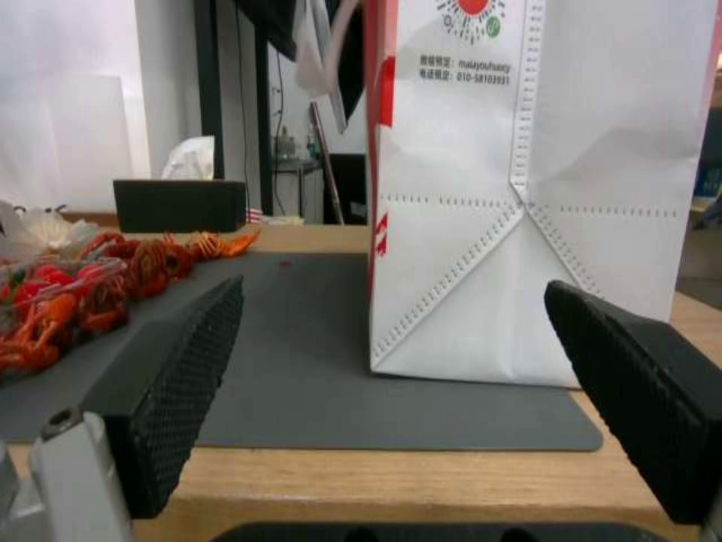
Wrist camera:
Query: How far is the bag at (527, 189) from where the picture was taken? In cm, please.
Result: 23.3 cm
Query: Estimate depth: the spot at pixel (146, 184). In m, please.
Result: 0.709 m
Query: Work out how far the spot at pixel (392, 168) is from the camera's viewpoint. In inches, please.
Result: 9.1 in
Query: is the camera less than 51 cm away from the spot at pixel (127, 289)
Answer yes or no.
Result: Yes
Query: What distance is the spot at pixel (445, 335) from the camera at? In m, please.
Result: 0.249 m
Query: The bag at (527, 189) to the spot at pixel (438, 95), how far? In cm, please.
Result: 7.4 cm
